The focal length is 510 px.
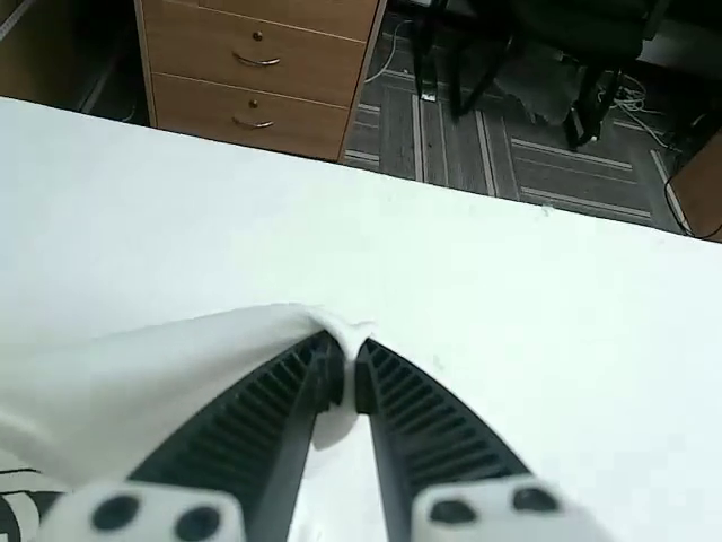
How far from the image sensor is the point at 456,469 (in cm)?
8.6

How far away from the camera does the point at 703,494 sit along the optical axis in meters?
0.367

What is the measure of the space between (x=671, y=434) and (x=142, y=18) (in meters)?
1.213

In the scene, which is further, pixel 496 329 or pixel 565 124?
pixel 565 124

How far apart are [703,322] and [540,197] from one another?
1.185 meters

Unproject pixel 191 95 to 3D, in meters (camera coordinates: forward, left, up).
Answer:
(1.258, 0.443, 0.433)

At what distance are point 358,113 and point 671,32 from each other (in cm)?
125.8

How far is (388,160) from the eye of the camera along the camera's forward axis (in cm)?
152.8

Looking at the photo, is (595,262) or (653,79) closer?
(595,262)

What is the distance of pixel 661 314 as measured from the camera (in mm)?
454

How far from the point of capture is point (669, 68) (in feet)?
6.597

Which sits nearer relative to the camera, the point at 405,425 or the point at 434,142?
the point at 405,425

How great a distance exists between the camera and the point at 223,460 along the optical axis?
8.7cm

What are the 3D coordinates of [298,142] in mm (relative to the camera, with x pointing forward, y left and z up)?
(1381, 197, 349)

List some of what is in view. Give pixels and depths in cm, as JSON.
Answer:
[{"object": "wooden drawer cabinet", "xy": [260, 57], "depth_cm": 117.9}]

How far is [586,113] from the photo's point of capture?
1846 millimetres

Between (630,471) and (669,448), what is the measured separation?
0.043m

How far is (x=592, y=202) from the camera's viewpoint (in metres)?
1.634
